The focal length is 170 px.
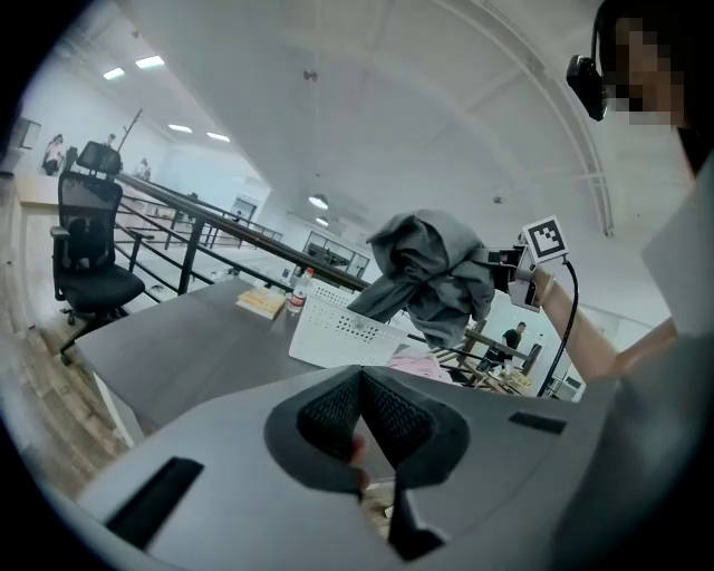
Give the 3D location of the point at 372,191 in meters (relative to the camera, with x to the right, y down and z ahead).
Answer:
(0.362, -2.651, 4.479)

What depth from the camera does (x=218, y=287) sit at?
607 millimetres

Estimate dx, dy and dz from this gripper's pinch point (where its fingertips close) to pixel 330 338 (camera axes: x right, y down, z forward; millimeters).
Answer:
(-91, 106, 362)

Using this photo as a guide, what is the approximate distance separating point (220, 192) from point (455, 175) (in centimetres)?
631.2

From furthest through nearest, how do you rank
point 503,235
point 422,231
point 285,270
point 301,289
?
point 285,270
point 503,235
point 301,289
point 422,231

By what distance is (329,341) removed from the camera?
0.474 meters

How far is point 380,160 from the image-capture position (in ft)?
10.656

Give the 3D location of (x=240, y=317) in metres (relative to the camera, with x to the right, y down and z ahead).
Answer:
(-0.416, 0.119, 0.514)

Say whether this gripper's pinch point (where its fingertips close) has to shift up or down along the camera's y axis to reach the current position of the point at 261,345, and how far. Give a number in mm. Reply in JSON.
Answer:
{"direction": "down", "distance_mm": 131}

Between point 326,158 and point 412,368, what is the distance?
186.12 inches

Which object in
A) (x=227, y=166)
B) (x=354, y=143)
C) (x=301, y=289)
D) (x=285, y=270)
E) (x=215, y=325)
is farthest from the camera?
(x=285, y=270)

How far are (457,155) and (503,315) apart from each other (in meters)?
4.375

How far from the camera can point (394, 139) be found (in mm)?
2606

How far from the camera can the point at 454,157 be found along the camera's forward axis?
2411mm

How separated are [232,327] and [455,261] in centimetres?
61.2

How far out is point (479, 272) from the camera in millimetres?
276

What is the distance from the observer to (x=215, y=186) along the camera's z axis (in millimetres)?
3790

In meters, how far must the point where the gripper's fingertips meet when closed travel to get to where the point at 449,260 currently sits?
0.218

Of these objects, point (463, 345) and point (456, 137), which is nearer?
point (456, 137)

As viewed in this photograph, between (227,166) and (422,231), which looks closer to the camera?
(422,231)

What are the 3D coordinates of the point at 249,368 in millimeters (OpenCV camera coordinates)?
(-267, 207, 342)

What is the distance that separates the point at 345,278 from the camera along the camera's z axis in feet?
3.373

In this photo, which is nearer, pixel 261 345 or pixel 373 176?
pixel 261 345

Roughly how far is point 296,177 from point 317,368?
18.449 ft

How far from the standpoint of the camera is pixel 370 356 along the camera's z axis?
0.512m

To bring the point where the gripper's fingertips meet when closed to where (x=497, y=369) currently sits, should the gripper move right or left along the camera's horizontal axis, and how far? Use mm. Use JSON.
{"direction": "right", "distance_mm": 1326}

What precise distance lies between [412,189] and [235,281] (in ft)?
14.144
